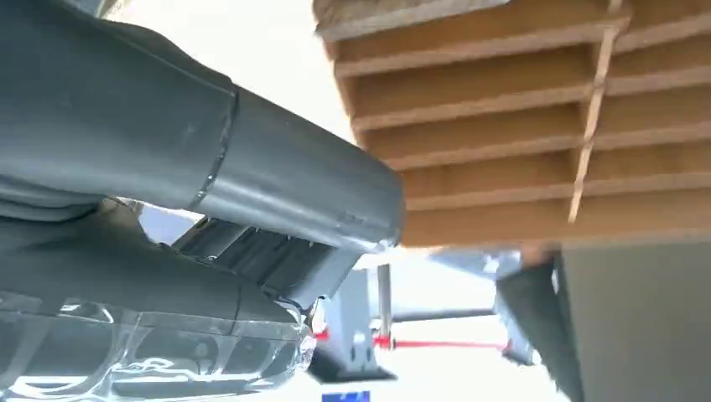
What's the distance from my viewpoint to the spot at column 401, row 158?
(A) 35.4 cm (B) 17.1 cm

B

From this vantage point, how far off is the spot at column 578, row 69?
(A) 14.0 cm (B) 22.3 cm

A

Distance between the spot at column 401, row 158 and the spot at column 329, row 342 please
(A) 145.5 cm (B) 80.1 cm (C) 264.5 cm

A

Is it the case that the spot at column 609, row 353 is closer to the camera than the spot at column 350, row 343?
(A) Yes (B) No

A

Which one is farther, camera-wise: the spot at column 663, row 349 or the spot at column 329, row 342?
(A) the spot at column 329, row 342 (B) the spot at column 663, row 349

A

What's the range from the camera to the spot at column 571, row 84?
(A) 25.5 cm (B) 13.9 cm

B

